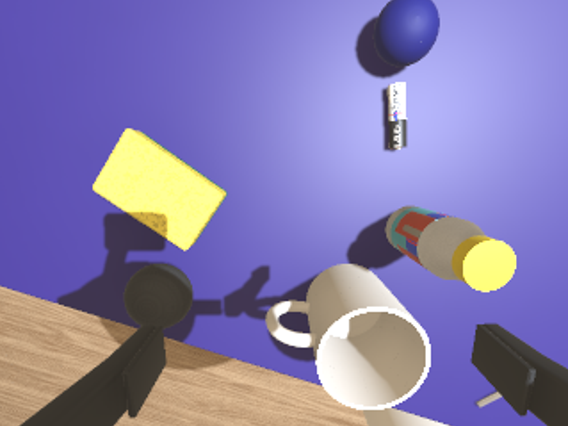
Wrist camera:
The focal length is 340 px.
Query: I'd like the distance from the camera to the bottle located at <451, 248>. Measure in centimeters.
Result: 20.5 cm
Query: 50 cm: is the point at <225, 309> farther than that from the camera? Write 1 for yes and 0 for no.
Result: 0
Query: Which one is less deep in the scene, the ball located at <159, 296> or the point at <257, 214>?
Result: The ball located at <159, 296>
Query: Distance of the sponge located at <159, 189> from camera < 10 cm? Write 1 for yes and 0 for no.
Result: 0
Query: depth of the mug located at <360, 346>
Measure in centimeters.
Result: 29.9 cm
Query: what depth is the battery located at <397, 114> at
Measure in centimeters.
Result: 28.6 cm
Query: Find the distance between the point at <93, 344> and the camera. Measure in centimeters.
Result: 126.0 cm
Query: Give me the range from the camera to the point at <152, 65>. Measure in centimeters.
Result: 29.5 cm
